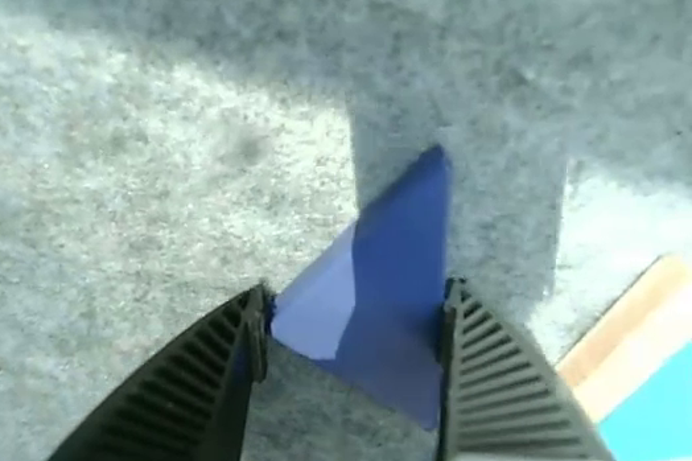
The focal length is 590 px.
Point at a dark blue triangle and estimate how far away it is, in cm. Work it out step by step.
Location: (378, 291)
Edge pixels: (294, 279), (443, 287)
Apparent size = √((443 − 294)² + (287 − 279)²) = 149 px
Real size ≈ 2.8 cm
Distance from the camera = focal length × real size / apparent size = 590 × 2.8 / 149 = 11.1 cm
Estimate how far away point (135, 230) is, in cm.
11.3
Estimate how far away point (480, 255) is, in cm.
11.4
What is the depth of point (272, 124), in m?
0.101
